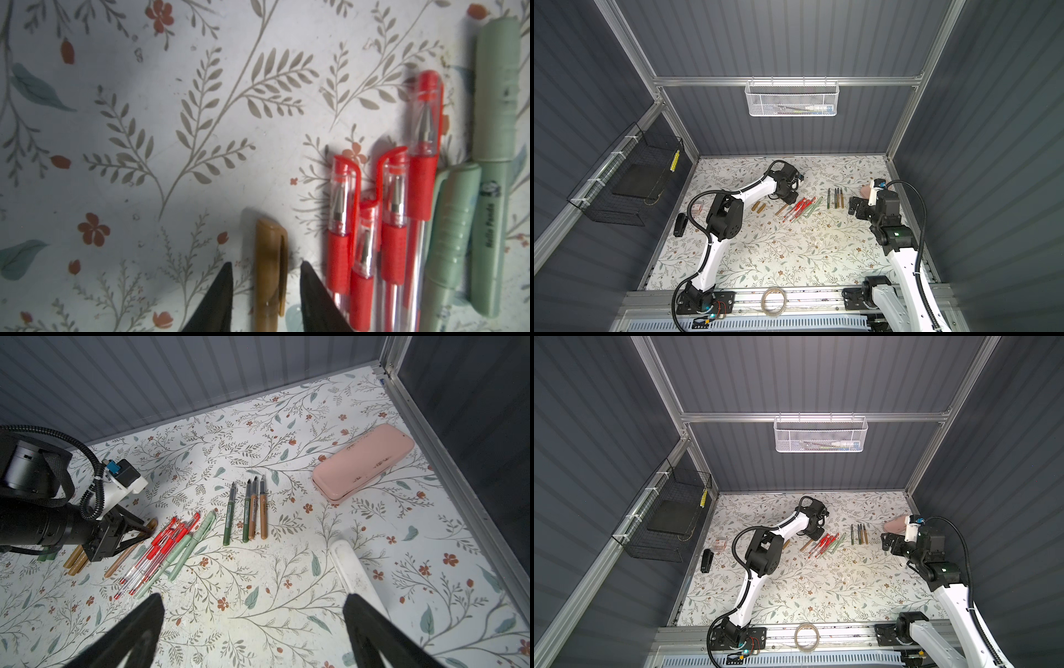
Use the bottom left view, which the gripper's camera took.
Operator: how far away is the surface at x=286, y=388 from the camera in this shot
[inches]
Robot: Approximately 19.1 in.
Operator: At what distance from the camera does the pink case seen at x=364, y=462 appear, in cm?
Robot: 31.0 cm or so.
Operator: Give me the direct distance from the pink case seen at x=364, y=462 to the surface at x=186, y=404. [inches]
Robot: It's about 19.7 in.
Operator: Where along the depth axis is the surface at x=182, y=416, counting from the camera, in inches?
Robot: Estimated at 21.5 in.
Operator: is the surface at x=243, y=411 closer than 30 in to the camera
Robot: Yes
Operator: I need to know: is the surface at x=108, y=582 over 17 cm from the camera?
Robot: Yes
